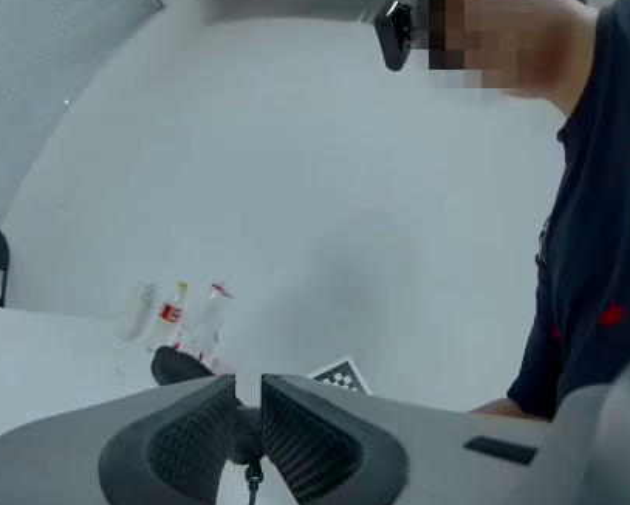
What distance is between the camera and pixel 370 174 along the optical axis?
0.779 meters

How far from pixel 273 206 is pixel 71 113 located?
3.909 ft

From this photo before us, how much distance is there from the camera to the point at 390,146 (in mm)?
816

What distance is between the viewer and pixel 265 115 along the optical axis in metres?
0.872

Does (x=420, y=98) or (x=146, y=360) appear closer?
(x=146, y=360)

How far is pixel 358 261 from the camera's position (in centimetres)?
69.2

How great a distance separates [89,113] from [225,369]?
1.435 meters

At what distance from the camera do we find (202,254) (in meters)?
0.691

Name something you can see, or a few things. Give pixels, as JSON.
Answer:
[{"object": "case", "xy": [175, 366]}]

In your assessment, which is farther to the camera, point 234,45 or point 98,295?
point 234,45

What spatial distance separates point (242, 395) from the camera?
1.876ft

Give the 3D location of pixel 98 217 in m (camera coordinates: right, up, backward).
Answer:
(-0.918, 0.166, -0.727)

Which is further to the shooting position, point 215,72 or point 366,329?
point 215,72

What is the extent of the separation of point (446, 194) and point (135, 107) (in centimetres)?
152.9

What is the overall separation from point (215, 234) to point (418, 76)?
3.730 feet

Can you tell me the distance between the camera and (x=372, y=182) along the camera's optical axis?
77.0cm

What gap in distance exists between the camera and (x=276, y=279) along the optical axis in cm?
67.2

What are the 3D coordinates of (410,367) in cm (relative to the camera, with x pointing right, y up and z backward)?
(27.2, -30.5, -60.5)
